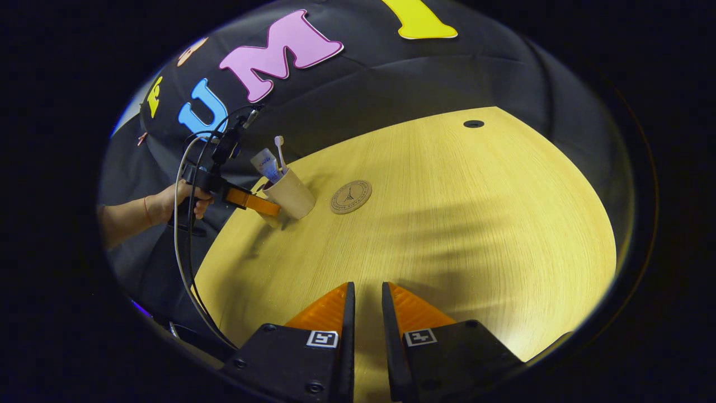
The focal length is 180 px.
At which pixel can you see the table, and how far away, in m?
(447,223), 0.211 m

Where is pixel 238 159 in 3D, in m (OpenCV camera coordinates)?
(-0.584, -0.259, 0.698)

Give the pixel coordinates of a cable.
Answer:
[177,240]

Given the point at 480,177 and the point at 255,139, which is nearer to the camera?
the point at 480,177

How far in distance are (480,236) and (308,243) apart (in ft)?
0.888

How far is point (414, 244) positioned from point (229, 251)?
0.549m

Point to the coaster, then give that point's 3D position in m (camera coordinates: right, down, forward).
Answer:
(351,196), at (-0.016, -0.022, 0.349)

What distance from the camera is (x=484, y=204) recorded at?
19.9 centimetres

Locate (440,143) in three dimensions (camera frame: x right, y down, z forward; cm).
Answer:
(17.8, -15.7, 34.6)

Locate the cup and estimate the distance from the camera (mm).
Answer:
[291,195], 350 mm

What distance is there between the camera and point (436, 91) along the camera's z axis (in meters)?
0.396

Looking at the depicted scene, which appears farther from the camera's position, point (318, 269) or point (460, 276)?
point (318, 269)

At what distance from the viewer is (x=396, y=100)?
450 millimetres

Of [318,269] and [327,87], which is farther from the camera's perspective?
[327,87]

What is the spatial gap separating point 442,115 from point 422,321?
0.592 meters

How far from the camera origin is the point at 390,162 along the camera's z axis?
37.8 centimetres

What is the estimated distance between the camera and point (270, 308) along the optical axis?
0.752 feet

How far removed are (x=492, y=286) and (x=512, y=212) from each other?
0.109 meters

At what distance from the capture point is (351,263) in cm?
23.6

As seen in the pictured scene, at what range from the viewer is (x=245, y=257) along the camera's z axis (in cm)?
37.5

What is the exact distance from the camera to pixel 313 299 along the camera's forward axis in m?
0.214
